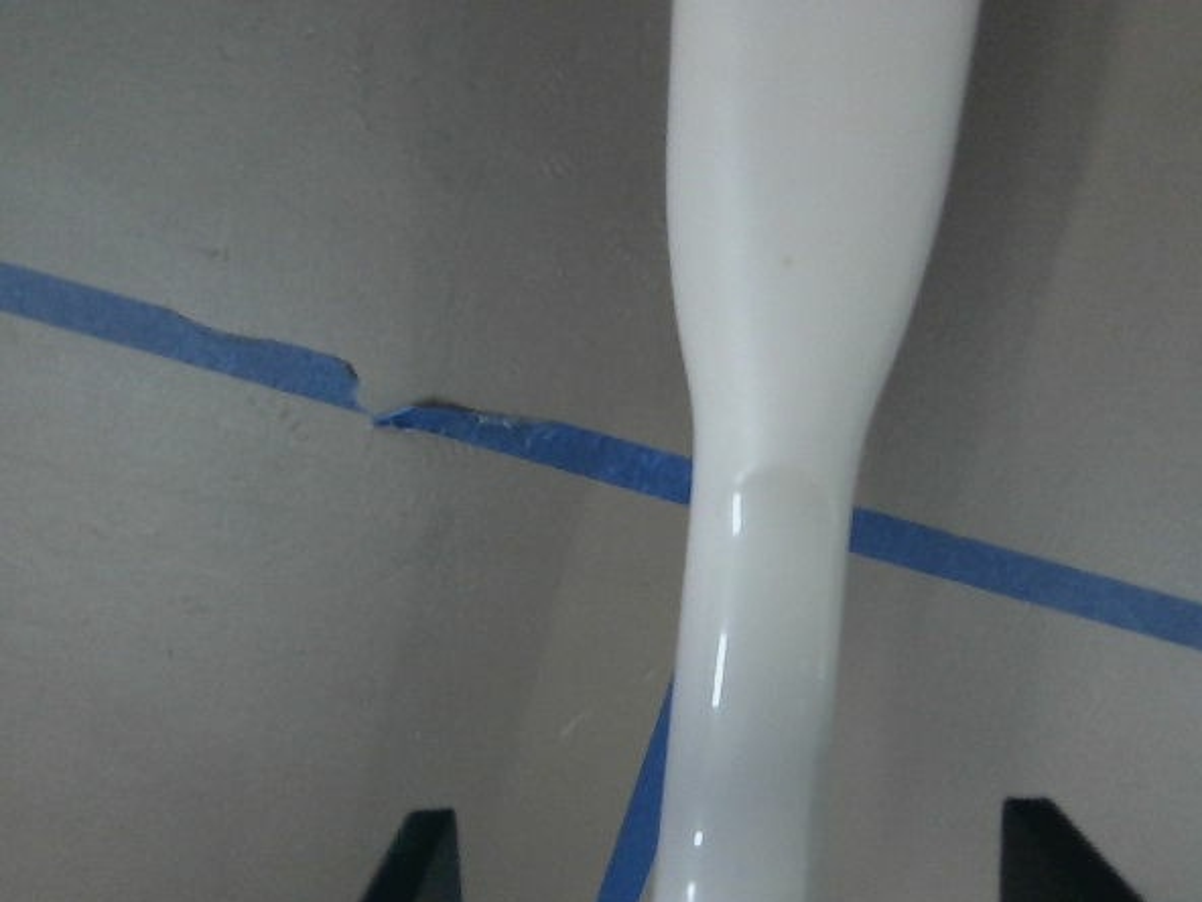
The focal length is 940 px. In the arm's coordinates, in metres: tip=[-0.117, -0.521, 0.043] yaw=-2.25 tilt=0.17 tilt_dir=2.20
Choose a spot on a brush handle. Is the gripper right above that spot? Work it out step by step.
Brush handle: pixel (815, 110)
Going straight down, the gripper lands at: (724, 830)
Error right in the image ≈ 0.012 m
Error up in the image ≈ 0.112 m
Image right, in the arm's axes = (cos(yaw), sin(yaw)) = (cos(-2.25), sin(-2.25)) = (-0.628, -0.778)
Image up, in the arm's axes = (-sin(yaw), cos(yaw)) = (0.778, -0.628)
Move = error right × image right + error up × image up = 0.012 × (-0.628, -0.778) + 0.112 × (0.778, -0.628) = (0.080, -0.080) m
New position = tip + move = (-0.117, -0.521) + (0.080, -0.080) = (-0.037, -0.601) m
Length of the move = √(0.080² + (-0.080)²) = 0.113 m
Lined up (within 0.02 m)? 0.113 ≥ 0.02, so no
